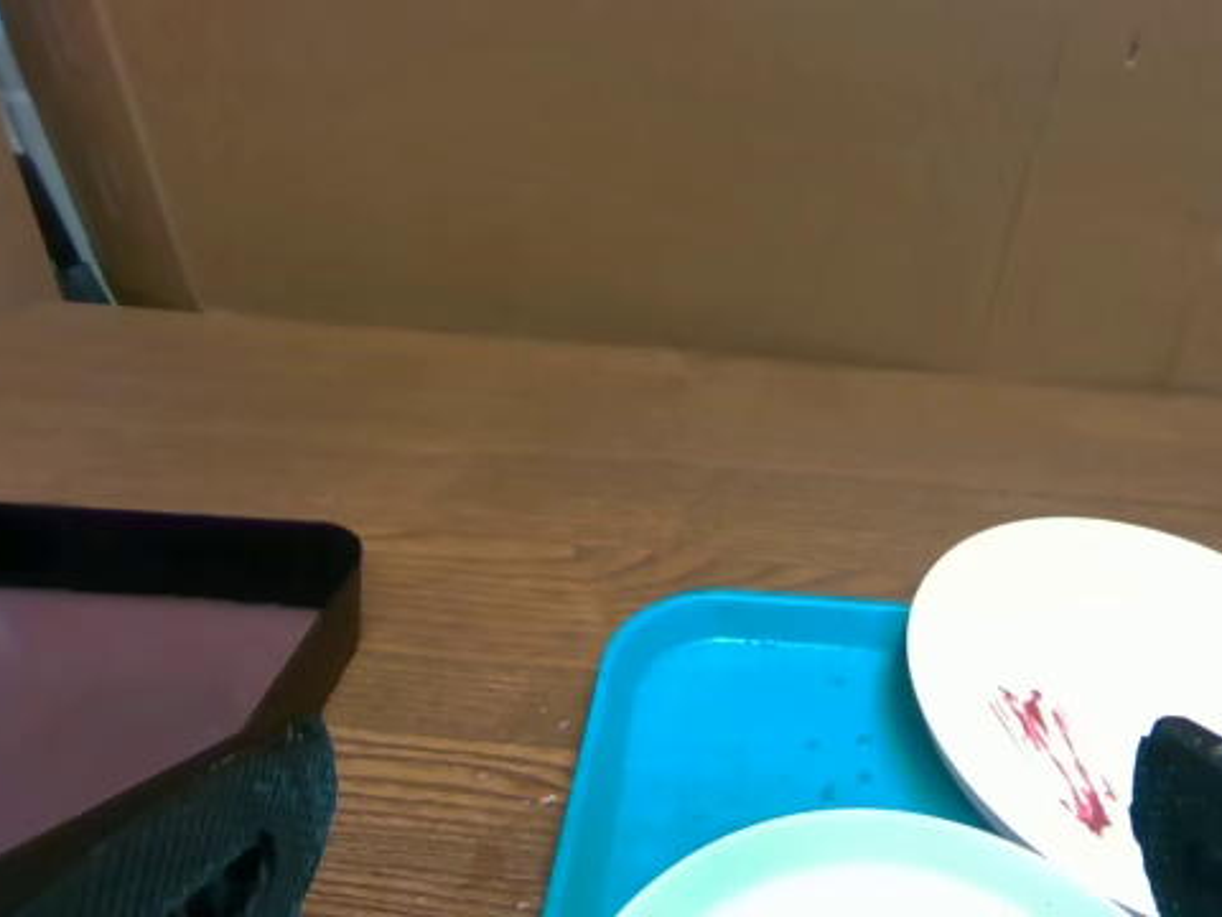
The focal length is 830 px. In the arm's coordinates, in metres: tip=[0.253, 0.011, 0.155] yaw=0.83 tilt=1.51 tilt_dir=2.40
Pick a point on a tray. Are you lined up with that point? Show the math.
Tray: pixel (752, 727)
Going straight down, the gripper lands: below the picture
Gap right in the picture ≈ 0.020 m
Gap up in the picture ≈ 0.153 m
Picture right, in the arm's axes = (cos(yaw), sin(yaw)) = (cos(0.83), sin(0.83)) = (0.675, 0.738)
Picture up, in the arm's axes = (-sin(yaw), cos(yaw)) = (-0.738, 0.675)
Move = gap right · picture right + gap up · picture up = 0.020 · (0.675, 0.738) + 0.153 · (-0.738, 0.675) = (-0.099, 0.118) m
Target = tip + move = (0.253, 0.011) + (-0.099, 0.118) = (0.154, 0.129) m
Length of the move = √((-0.099)² + 0.118²) = 0.154 m
Lined up (within 0.02 m)? 0.154 ≥ 0.02, so no
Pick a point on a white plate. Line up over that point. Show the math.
White plate: pixel (1093, 627)
Going straight down, the gripper lands: below the picture
Gap right in the picture ≈ 0.166 m
Gap up in the picture ≈ 0.204 m
Picture right, in the arm's axes = (cos(yaw), sin(yaw)) = (cos(0.83), sin(0.83)) = (0.675, 0.738)
Picture up, in the arm's axes = (-sin(yaw), cos(yaw)) = (-0.738, 0.675)
Move = gap right · picture right + gap up · picture up = 0.166 · (0.675, 0.738) + 0.204 · (-0.738, 0.675) = (-0.039, 0.260) m
Target = tip + move = (0.253, 0.011) + (-0.039, 0.260) = (0.214, 0.271) m
Length of the move = √((-0.039)² + 0.260²) = 0.263 m
Lined up to begin with (within 0.02 m)? 0.263 ≥ 0.02, so no
